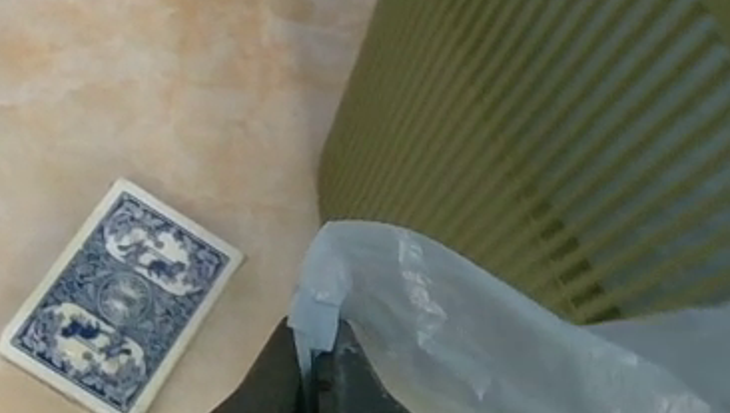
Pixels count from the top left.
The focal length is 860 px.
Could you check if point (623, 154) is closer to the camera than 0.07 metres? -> no
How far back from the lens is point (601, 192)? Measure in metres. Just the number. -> 0.172
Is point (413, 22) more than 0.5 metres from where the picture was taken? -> no
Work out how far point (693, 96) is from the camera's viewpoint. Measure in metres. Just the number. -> 0.141
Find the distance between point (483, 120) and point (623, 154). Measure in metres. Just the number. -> 0.063
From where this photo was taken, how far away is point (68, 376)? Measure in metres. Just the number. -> 0.334
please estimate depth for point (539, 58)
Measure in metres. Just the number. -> 0.189
